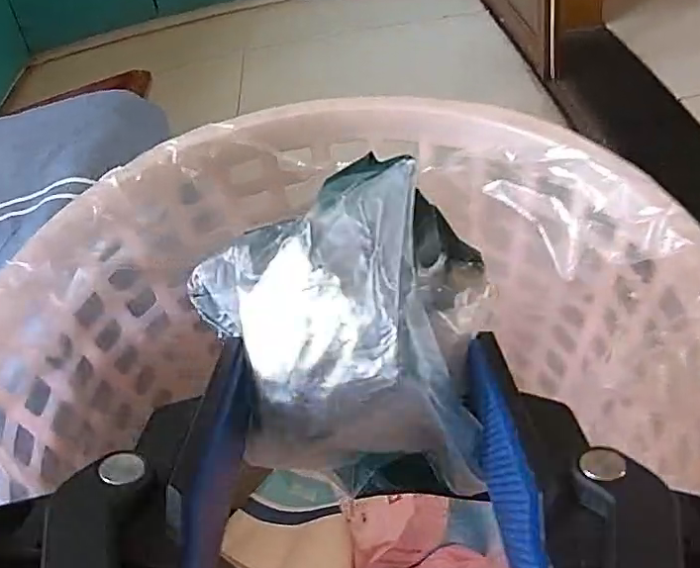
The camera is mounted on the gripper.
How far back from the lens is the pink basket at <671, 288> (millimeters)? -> 196 millimeters or so.
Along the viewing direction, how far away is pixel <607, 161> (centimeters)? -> I'd estimate 21.7 centimeters.
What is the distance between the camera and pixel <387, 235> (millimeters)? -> 111 millimeters or so.
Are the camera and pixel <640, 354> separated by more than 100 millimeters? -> Yes.
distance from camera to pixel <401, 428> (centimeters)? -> Somewhere near 11.1 centimeters.
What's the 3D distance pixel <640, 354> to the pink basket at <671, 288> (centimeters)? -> I get 3.5 centimeters.
